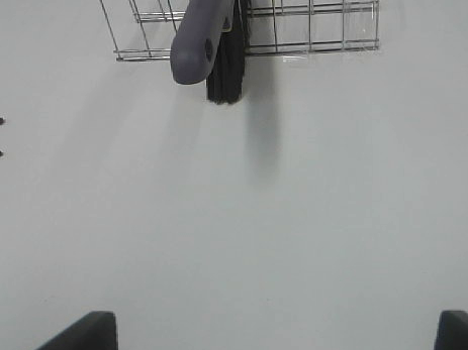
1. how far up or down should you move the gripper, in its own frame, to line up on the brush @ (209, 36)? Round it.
0.06 m up
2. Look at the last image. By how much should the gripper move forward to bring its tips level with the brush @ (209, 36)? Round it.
around 0.29 m
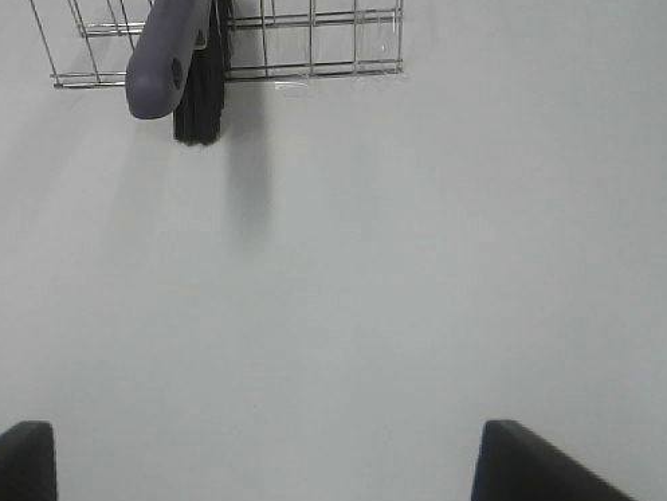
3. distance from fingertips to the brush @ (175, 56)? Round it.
around 0.29 m
